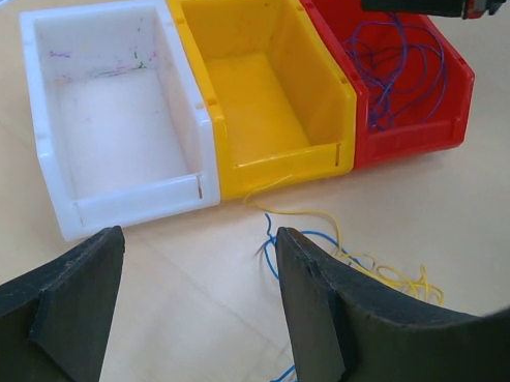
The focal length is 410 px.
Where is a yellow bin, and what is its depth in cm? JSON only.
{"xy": [277, 93], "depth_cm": 41.2}
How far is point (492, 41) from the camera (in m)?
0.497
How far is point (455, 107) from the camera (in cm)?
36.2
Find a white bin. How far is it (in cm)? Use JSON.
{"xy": [123, 126], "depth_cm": 37.3}
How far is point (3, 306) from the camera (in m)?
0.077
